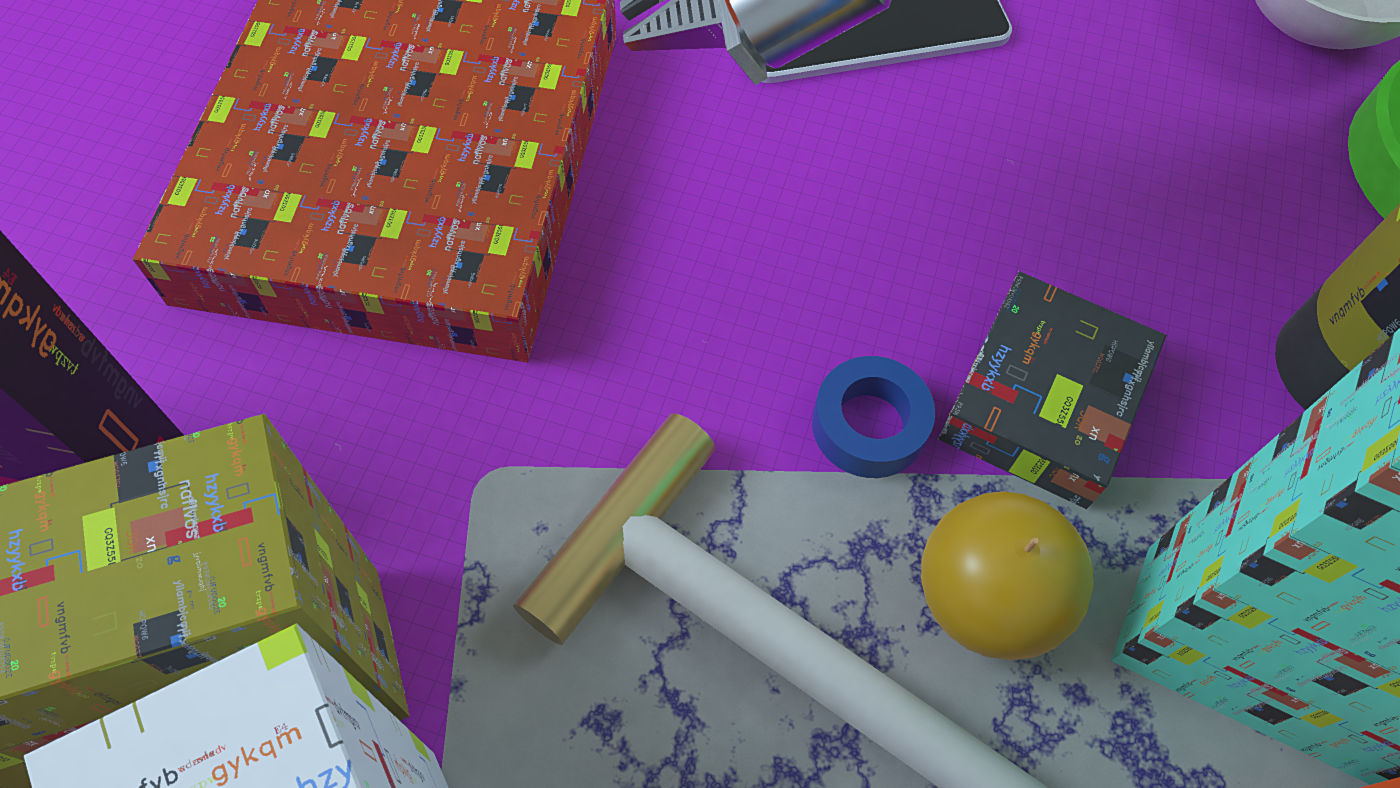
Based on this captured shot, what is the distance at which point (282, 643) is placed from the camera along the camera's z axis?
0.280 meters

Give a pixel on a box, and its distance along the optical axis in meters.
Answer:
(1054, 390), 0.505 meters

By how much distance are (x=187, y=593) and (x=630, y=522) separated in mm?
194

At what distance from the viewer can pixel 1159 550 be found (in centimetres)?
48.3

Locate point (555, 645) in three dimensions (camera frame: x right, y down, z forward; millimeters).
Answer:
(-62, 107, 475)

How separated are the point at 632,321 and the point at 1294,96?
40.2 cm

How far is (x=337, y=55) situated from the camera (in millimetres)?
570

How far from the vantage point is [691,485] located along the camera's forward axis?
1.676 ft

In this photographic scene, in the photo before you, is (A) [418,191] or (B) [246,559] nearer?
(B) [246,559]

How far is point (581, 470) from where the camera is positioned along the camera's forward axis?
513 mm

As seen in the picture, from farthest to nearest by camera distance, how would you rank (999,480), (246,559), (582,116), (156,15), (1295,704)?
1. (156,15)
2. (582,116)
3. (999,480)
4. (1295,704)
5. (246,559)

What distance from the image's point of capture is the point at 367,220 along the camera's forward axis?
524 millimetres

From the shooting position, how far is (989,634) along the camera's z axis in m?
0.437

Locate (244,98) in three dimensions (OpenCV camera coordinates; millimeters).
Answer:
(-228, -148, 555)

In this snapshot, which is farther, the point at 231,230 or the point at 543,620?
the point at 231,230

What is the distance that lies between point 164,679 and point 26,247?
0.330m

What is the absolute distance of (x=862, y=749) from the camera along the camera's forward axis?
1.505 feet

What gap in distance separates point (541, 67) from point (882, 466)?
0.877 ft
